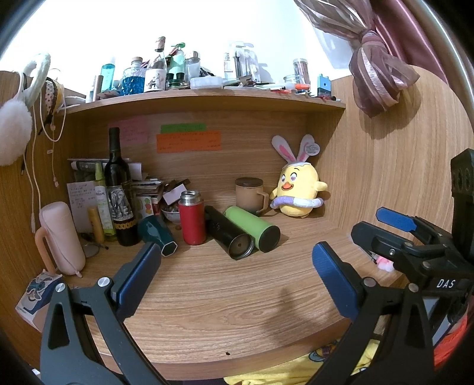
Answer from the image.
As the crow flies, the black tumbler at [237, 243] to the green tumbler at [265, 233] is 66 mm.
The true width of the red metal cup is 57 mm.
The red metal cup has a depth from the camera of 405 mm.
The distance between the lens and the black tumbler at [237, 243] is 376 mm.
